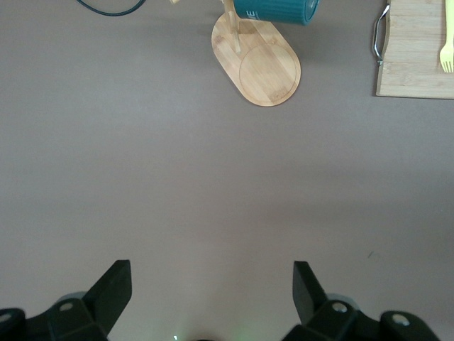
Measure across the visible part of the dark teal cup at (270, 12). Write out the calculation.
Actual size ≈ 10.6 cm
Edges: (237, 12), (314, 12)
Size in the image = 314 - 237 = 77 px
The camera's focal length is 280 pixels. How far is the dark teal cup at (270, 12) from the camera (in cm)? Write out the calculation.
Distance = focal length × actual size / size in the image = 280 × 10.6 / 77 = 38.5 cm
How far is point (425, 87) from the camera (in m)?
0.563
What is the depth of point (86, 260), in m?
0.668
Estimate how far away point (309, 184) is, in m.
0.619
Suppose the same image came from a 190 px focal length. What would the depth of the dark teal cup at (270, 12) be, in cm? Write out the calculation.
Distance = focal length × actual size / size in the image = 190 × 10.6 / 77 = 26.2 cm
